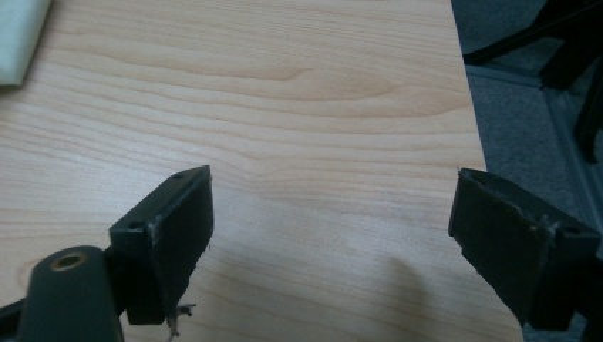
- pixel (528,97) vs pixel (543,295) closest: Pixel (543,295)
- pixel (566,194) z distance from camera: 82.3 centimetres
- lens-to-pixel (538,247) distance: 6.1 centimetres
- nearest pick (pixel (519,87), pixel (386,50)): Pixel (386,50)
